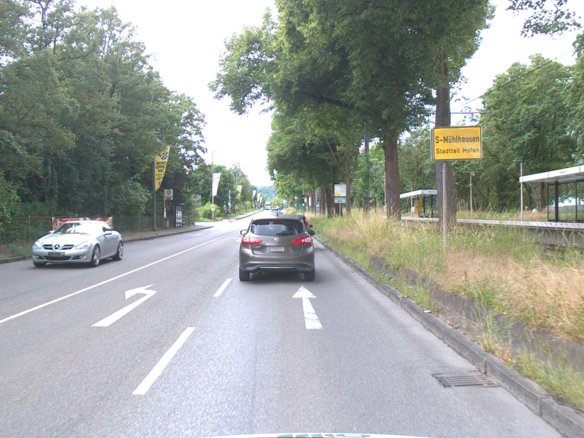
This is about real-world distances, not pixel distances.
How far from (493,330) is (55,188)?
28.7m

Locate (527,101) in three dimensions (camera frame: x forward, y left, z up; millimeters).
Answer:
(42046, -16812, 7988)

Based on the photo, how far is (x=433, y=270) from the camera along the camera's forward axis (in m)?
10.2

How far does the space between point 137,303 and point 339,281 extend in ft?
16.8

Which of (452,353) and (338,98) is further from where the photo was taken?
(338,98)

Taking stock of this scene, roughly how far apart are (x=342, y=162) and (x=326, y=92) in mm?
18357

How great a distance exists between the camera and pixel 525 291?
20.0 ft

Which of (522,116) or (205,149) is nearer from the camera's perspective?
(522,116)

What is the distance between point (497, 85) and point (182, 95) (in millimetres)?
32166

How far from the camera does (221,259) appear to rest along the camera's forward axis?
19621 mm

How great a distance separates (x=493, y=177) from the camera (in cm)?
5708

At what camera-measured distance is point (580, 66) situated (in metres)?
8.14

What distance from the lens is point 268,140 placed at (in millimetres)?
50268

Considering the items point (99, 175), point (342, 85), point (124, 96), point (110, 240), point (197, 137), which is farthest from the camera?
point (197, 137)

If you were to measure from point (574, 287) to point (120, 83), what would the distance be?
35447 millimetres

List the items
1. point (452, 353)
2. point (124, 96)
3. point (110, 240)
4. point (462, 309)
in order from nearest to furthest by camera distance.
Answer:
point (452, 353)
point (462, 309)
point (110, 240)
point (124, 96)

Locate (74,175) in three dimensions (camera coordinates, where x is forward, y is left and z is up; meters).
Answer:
(32.52, 12.01, 2.28)

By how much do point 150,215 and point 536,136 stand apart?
32.4 meters

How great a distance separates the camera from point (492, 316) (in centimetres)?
586

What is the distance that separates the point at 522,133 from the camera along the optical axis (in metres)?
42.0

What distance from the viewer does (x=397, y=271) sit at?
511 inches

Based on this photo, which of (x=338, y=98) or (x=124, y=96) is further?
(x=124, y=96)

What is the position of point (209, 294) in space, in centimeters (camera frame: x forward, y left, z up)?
(1145, 161, -140)
